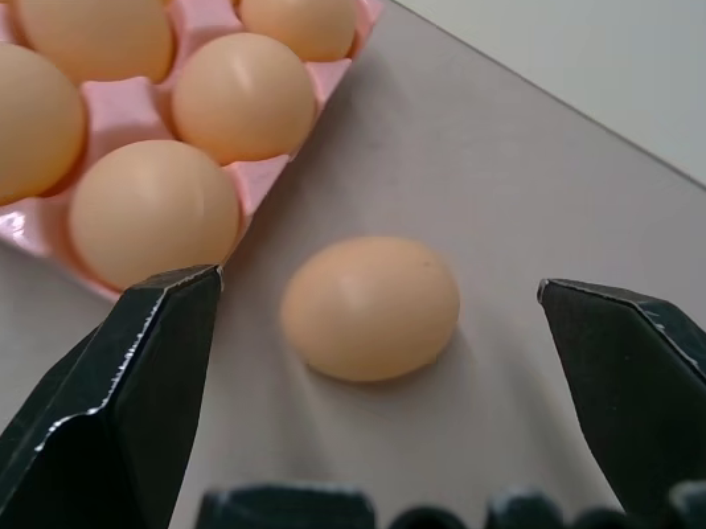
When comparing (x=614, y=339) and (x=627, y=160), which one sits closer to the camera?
(x=614, y=339)

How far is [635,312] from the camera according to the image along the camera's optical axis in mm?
74

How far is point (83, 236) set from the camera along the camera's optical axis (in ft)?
0.409

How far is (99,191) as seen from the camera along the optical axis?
12.3cm

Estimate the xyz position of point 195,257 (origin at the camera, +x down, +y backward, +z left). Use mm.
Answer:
(-2, -126, 38)

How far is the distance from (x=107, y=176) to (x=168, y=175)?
1.5 centimetres

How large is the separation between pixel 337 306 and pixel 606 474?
0.068 meters

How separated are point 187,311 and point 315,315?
55 millimetres

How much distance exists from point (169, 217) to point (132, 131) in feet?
0.114

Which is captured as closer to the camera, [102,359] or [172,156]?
[102,359]

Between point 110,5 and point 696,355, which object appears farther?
point 110,5

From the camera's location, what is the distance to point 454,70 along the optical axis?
223 mm

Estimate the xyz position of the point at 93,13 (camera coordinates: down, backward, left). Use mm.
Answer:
(-70, -142, 72)

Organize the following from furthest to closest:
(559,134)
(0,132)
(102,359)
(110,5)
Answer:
(559,134) > (110,5) > (0,132) > (102,359)

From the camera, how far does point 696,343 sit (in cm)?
6.7

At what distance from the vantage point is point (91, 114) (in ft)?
0.447

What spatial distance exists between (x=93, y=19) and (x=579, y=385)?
0.498 feet

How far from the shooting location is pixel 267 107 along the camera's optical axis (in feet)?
0.475

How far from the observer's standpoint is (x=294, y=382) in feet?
0.472

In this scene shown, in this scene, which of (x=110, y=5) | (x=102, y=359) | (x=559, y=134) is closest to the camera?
(x=102, y=359)

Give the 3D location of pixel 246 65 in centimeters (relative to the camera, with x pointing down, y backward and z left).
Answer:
(-5.6, -14.5, 3.0)

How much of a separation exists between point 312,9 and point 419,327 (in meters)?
0.107

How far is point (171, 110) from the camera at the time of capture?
15.3 cm
